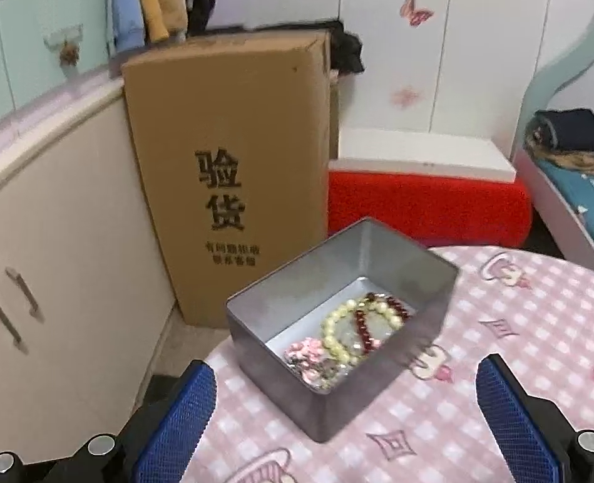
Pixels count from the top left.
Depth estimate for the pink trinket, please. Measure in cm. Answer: Approximately 27.8 centimeters
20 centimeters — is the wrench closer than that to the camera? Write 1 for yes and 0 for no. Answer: I can't find the wrench in this picture.
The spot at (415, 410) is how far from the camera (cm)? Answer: Approximately 24.4 centimeters
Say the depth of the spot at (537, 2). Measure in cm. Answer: Approximately 105.3 centimeters
